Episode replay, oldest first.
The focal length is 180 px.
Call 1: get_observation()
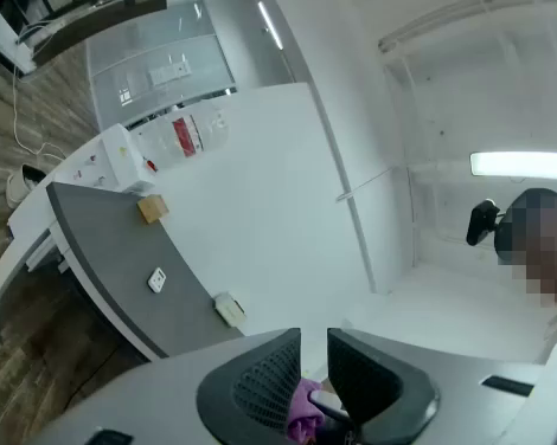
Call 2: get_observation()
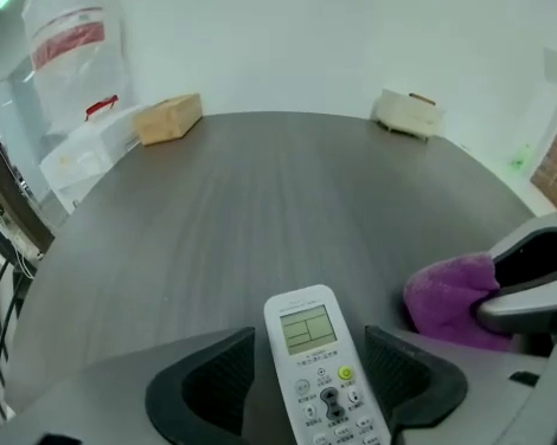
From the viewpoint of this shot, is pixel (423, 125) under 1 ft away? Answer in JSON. {"result": false}
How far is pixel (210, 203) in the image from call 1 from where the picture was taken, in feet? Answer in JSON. {"result_ft": 3.7}
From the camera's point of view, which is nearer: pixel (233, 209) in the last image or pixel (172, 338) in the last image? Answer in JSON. {"result": "pixel (172, 338) in the last image"}
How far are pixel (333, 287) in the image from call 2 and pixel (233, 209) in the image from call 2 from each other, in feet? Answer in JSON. {"result_ft": 0.5}
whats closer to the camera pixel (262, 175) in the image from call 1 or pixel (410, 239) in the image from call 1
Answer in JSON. {"result": "pixel (262, 175) in the image from call 1"}
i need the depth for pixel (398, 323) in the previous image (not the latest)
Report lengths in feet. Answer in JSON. {"result_ft": 4.8}
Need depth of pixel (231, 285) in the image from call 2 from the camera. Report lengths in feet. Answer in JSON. {"result_ft": 0.5}
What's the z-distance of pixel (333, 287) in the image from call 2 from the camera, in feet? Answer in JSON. {"result_ft": 0.4}
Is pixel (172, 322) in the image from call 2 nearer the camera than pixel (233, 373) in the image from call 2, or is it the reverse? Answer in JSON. {"result": "pixel (233, 373) in the image from call 2"}
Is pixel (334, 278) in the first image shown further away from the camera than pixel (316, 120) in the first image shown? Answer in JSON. {"result": true}
